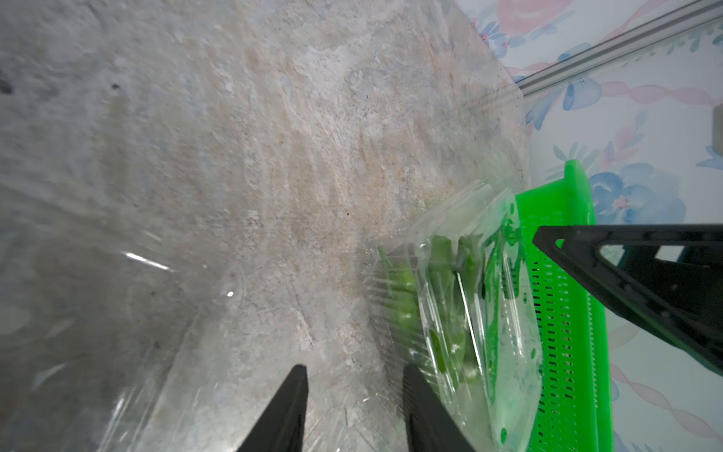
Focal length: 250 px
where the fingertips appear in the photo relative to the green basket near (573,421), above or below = Above
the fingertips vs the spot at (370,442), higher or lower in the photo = Higher
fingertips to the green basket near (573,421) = Right: 21 centimeters / down: 17 centimeters / forward: 7 centimeters
